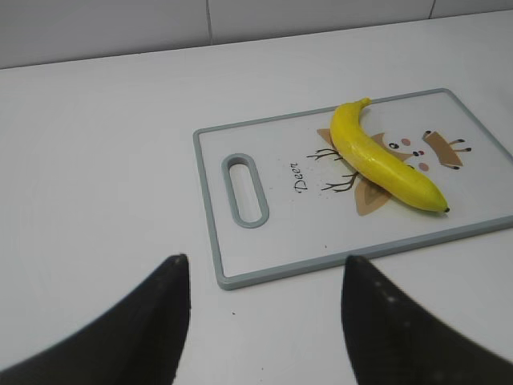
Query: Given the gripper's current pointing direction, how far ahead of the fingertips is the banana seen at column 409, row 184? (Unit: cm)
Result: 28.4 cm.
Query: Is the gripper going to be short of the cutting board seen at column 289, row 208 even after moving 20 cm in the direction it points? (Y/N)
Result: Y.
Query: Could you tell me how far to the left or right the cutting board seen at column 289, row 208 is from the fingers? (Unit: cm)
Result: 3.0 cm right.
